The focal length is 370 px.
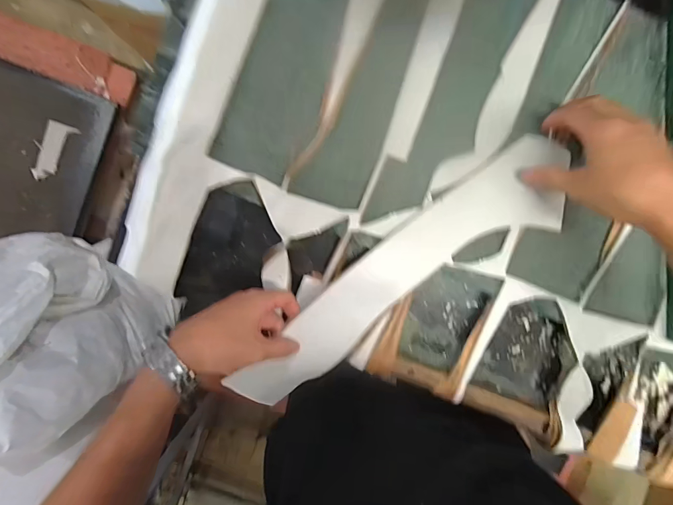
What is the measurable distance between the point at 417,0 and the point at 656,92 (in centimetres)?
28.6

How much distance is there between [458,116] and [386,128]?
8.2 cm

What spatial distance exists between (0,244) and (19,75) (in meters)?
0.888

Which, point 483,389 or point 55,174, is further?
point 55,174

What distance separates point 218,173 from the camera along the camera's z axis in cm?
42.5

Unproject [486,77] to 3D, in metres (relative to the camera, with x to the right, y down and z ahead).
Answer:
(0.167, -0.194, 0.413)

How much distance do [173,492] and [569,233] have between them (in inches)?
70.50

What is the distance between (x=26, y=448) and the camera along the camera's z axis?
835 mm

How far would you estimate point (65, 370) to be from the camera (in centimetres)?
93.6

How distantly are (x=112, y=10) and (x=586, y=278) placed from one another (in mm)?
1280

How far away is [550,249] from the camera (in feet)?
1.501

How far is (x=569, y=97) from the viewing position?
0.413m

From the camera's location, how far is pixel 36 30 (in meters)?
1.268

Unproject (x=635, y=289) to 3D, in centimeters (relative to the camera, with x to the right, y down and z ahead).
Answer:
(36.0, 4.5, 44.7)

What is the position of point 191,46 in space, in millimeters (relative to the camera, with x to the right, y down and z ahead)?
(-159, -225, 408)

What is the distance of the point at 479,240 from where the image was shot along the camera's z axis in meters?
0.437

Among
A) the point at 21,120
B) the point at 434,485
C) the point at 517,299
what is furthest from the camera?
the point at 21,120

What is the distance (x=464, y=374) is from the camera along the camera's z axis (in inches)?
17.97

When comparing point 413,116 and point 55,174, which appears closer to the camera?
point 413,116

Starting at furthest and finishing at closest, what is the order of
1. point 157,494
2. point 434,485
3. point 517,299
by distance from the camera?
point 157,494
point 517,299
point 434,485

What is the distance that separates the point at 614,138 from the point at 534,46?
0.151 m

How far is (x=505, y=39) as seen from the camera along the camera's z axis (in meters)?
0.406

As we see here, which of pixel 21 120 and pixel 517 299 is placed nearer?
pixel 517 299
